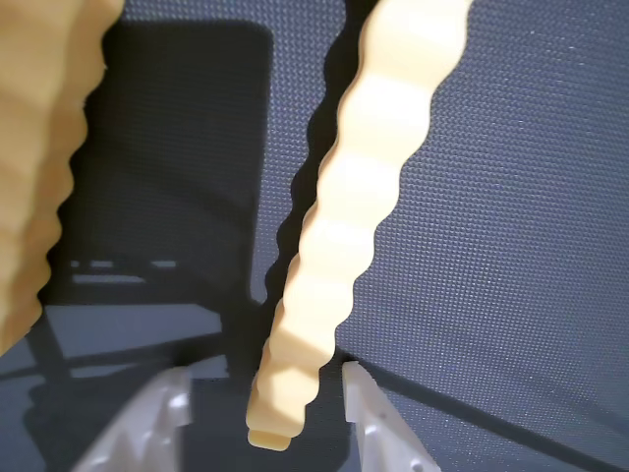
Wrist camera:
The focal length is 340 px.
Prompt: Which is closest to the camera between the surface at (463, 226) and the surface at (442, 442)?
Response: surface at (463, 226)

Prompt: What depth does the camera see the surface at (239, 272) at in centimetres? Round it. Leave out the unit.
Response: 11

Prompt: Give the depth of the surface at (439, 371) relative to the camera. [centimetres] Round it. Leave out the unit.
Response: 12

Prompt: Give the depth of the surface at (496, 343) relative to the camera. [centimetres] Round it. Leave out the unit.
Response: 11

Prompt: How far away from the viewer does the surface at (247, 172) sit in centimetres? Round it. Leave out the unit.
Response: 10

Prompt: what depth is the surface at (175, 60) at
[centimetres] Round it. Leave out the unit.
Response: 9

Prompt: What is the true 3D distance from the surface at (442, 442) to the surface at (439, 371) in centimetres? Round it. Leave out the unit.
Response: 3

